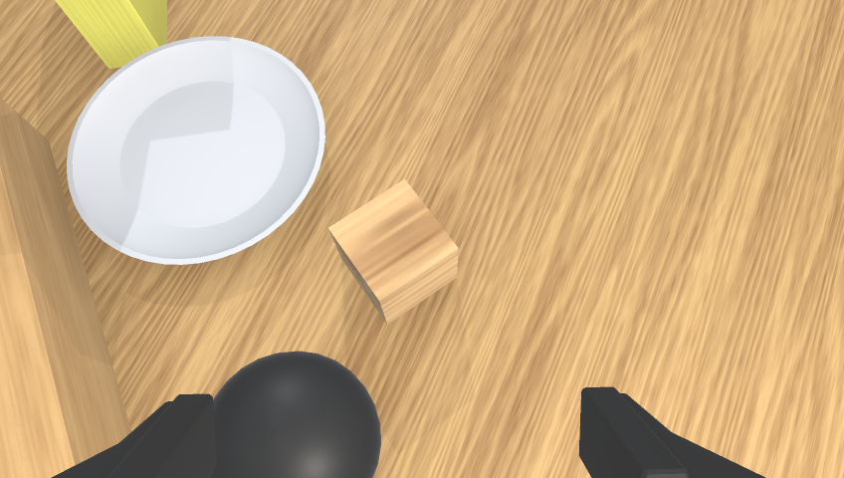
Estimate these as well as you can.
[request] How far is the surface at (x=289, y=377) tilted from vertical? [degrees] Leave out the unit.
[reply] 53
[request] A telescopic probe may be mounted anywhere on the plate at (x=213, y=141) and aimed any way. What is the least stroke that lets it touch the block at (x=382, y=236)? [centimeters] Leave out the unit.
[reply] 3.1
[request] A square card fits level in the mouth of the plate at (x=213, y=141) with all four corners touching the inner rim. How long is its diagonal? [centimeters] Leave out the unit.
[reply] 12.8
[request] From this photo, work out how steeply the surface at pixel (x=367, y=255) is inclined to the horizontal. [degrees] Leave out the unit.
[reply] 0
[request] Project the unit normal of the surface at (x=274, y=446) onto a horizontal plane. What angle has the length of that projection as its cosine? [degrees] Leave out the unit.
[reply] 81
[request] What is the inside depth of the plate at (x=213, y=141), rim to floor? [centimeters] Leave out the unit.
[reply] 1.0
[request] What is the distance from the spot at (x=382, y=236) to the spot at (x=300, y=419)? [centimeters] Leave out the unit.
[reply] 8.8
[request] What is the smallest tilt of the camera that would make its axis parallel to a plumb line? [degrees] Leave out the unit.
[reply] 21
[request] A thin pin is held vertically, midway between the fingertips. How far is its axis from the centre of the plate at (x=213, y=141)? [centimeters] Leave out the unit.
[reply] 19.6
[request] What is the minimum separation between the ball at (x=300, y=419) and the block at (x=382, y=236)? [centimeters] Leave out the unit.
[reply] 3.0
